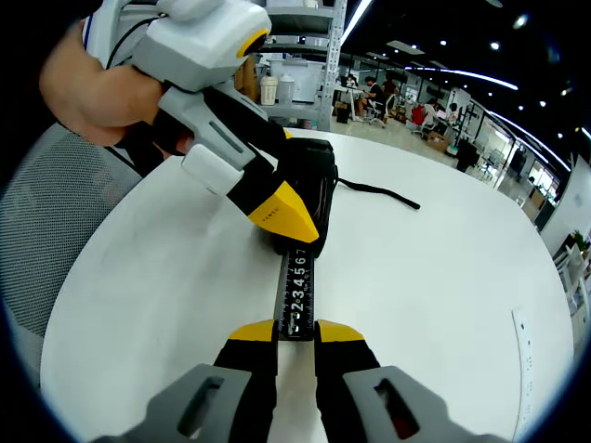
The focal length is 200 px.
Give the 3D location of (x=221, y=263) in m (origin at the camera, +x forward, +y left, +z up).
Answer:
(0.158, 0.064, -0.036)

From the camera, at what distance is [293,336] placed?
109mm

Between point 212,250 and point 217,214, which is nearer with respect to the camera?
point 212,250

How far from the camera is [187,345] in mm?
102

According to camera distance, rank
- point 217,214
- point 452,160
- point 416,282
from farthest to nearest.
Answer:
point 452,160 → point 217,214 → point 416,282

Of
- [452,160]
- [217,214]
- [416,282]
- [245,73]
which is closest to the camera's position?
[416,282]

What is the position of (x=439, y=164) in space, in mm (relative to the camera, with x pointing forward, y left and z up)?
(417, -391, 159)

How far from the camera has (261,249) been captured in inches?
6.80

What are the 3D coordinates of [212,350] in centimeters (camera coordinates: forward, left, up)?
(10.4, 5.7, -8.7)

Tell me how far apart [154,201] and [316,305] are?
0.774ft

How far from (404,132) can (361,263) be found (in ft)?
16.018

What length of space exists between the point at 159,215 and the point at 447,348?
0.327 m

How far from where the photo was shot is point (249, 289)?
0.143 m

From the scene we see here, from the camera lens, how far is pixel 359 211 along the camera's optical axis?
22.5 cm

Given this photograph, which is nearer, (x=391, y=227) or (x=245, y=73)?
(x=391, y=227)

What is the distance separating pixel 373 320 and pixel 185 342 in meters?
0.141

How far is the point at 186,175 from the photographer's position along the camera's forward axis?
0.853 feet

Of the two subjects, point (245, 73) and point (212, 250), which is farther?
point (245, 73)

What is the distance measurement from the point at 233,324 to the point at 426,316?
0.523ft

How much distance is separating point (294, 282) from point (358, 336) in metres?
0.068

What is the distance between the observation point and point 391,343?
11.4 cm

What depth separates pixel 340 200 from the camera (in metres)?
0.238

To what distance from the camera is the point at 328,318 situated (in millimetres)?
130
